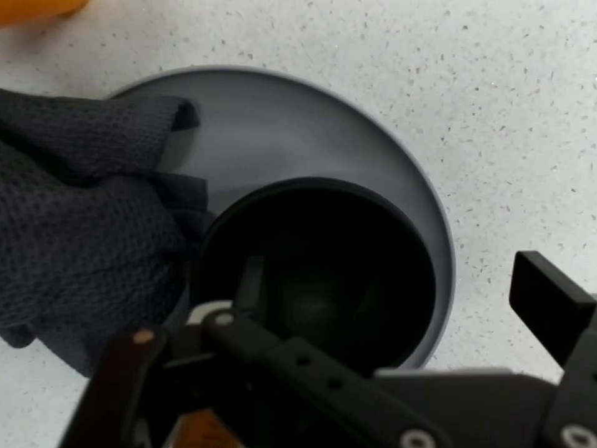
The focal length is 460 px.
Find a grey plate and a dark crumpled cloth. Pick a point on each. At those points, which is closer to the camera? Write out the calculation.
Grey plate: pixel (287, 134), depth ~ 25.8 cm
Dark crumpled cloth: pixel (42, 249), depth ~ 19.9 cm
Comparison: 19.9 < 25.8
Closer to the camera: dark crumpled cloth
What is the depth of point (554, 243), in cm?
27.7
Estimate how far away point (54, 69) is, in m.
0.26
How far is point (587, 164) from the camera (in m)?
0.26
